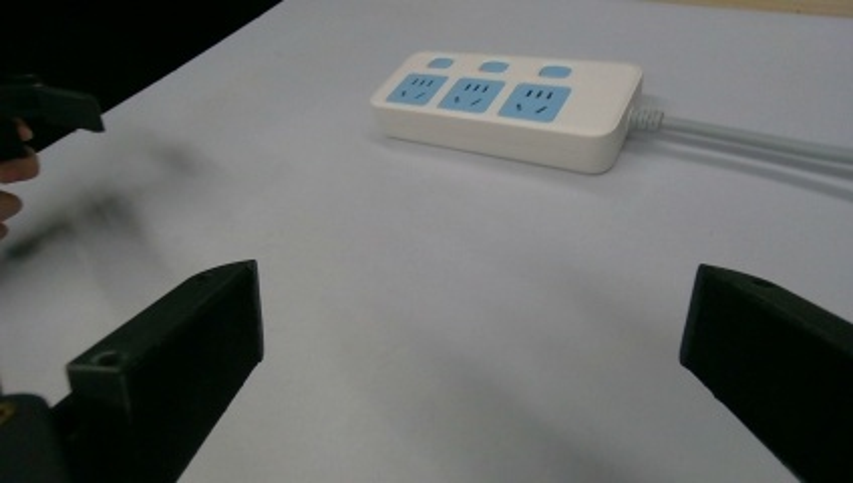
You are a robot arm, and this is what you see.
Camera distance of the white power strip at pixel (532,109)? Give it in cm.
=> 25.2
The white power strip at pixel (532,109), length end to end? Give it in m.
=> 0.164
